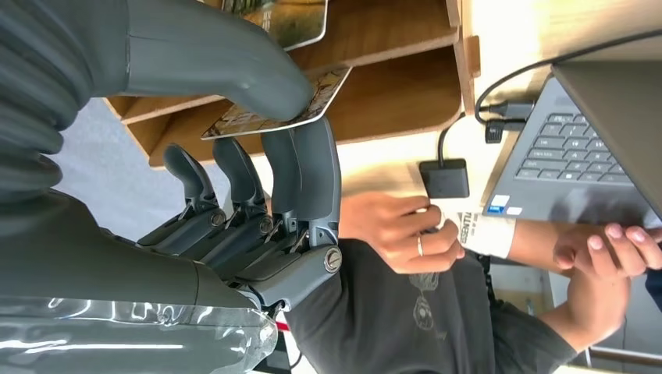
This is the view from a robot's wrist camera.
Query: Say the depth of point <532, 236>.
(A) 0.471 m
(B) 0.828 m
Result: (A)
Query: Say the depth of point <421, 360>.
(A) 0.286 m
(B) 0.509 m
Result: (B)
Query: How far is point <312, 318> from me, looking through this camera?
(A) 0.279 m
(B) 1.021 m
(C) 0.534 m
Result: (C)
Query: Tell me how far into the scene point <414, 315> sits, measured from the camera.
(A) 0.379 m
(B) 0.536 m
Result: (B)
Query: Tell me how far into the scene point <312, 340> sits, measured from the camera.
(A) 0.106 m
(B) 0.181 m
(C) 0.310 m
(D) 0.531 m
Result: (D)
